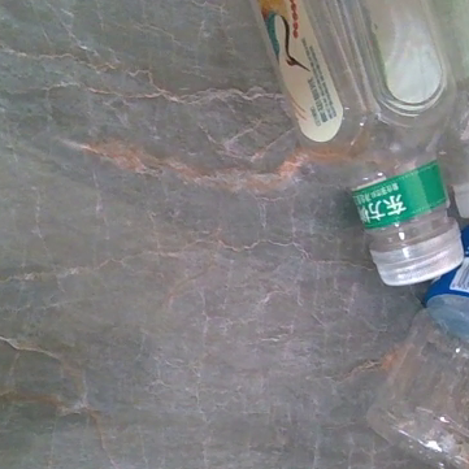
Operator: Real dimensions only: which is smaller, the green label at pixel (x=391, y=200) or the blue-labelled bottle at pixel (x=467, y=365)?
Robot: the green label
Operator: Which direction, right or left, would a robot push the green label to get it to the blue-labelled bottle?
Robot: right
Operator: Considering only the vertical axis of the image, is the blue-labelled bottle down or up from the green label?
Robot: down
